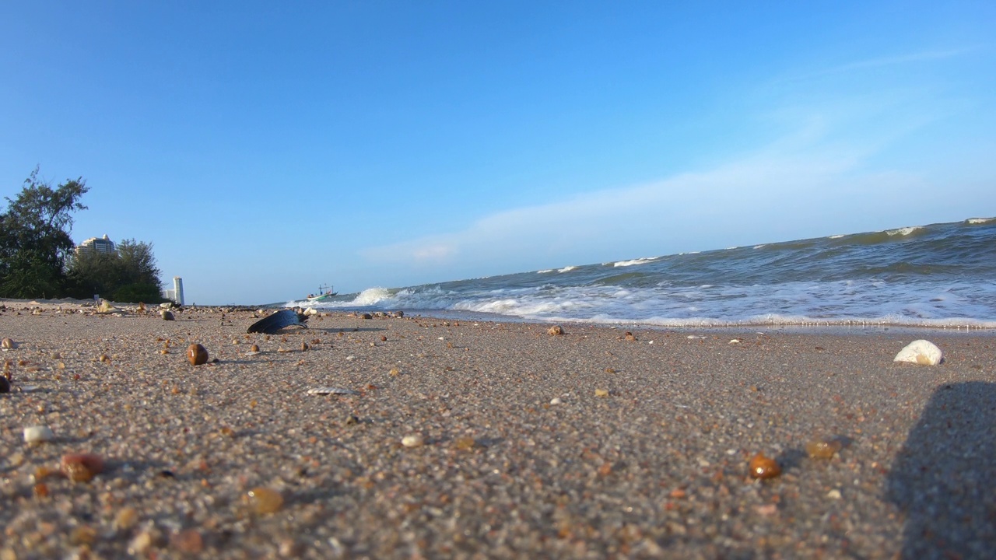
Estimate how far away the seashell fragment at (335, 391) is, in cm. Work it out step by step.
Endpoints: (306, 391), (358, 392)
Physical size ~ 3.0 cm
Size in the image = sqrt((358 - 306)**2 + (392 - 391)**2) = 52 px
Focal length ~ 660 px
Depth = focal length * physical size / size in the image = 660 * 3.0 / 52 = 38.1 cm
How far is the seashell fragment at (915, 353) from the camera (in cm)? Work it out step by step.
Endpoints: (897, 353), (942, 358)
Physical size ~ 3.8 cm
Size in the image = sqrt((942 - 897)**2 + (358 - 353)**2) = 45 px
Depth = focal length * physical size / size in the image = 660 * 3.8 / 45 = 55.7 cm
